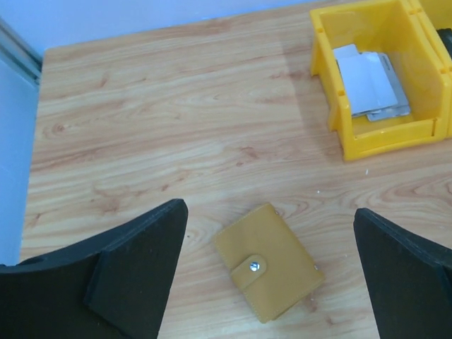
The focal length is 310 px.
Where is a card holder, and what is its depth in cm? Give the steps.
Location: (276, 275)
Edge pixels: (237, 222), (295, 303)
Size in the image = √((295 − 237)² + (303 − 222)²) = 100 px
True size ≈ 10.1 cm
Distance from the camera = focal length × true size / size in the image = 310 × 10.1 / 100 = 31.3 cm
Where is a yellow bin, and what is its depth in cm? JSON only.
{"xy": [376, 24], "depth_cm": 38.9}
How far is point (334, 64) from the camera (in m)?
0.333
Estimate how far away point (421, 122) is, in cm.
33.8
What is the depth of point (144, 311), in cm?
11.7
